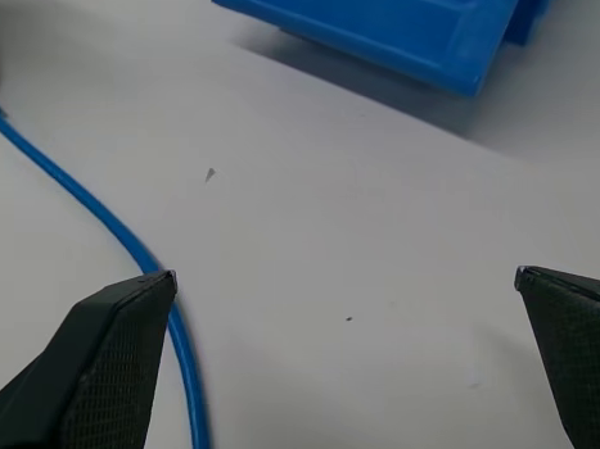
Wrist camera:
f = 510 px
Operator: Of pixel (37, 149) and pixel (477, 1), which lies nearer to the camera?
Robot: pixel (477, 1)
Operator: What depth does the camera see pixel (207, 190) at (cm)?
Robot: 19
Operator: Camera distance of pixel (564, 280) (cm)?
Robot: 9
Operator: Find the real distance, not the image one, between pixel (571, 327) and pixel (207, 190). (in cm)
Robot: 14
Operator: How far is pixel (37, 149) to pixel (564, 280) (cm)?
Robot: 21
